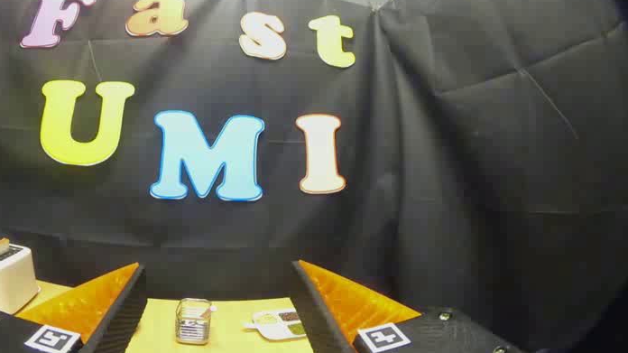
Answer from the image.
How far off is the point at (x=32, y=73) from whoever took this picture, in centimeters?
58.8 centimeters
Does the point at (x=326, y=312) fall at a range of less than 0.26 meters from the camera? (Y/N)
Y
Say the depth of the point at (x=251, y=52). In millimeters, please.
867 millimeters
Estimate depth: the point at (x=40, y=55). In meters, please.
0.600 meters
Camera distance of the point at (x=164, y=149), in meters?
0.739 meters
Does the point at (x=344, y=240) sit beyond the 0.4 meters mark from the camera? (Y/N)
Y
